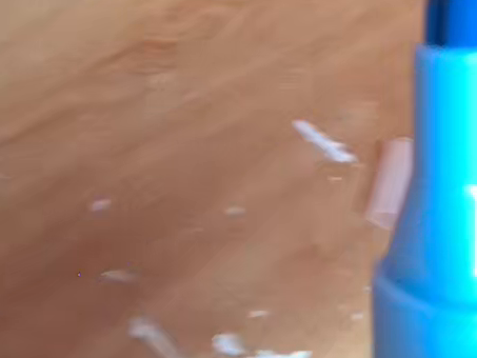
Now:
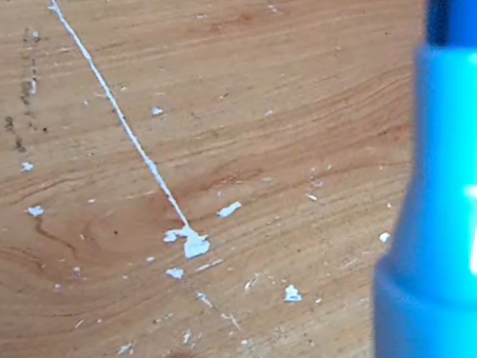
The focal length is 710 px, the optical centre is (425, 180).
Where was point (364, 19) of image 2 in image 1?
out of view
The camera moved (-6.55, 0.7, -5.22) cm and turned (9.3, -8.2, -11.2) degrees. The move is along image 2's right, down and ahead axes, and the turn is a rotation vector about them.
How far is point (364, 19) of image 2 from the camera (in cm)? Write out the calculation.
Match in image 1: out of view, so can't triangulate
Estimated depth ≈ 37.9 cm
